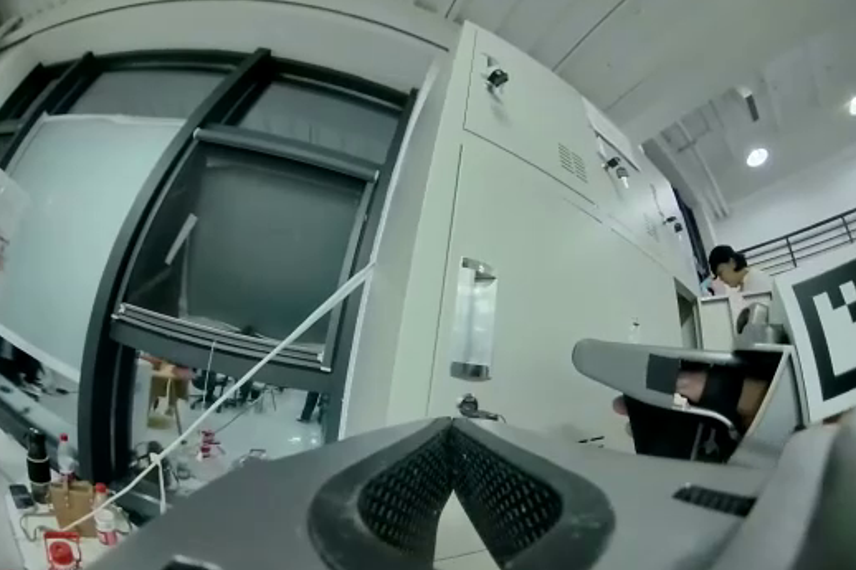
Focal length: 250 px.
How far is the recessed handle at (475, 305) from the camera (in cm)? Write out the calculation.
Physical span ≈ 10.5 cm
Opposite edges: (468, 378), (480, 263)
Apparent span = sqrt((480 - 468)^2 + (378 - 263)^2) = 116 px
Distance from the camera = focal length * physical span / apparent span = 250 * 10.5 / 116 = 22.6 cm
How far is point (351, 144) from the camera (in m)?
1.11
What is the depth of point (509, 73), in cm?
37.9
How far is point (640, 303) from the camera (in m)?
0.37
